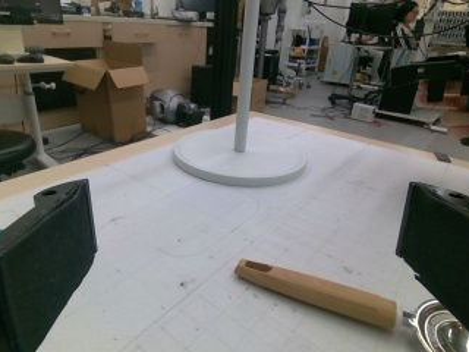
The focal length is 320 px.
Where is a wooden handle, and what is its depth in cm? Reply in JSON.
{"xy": [320, 292], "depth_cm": 23.7}
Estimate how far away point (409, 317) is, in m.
0.237
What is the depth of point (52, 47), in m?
2.317
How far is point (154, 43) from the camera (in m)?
2.898
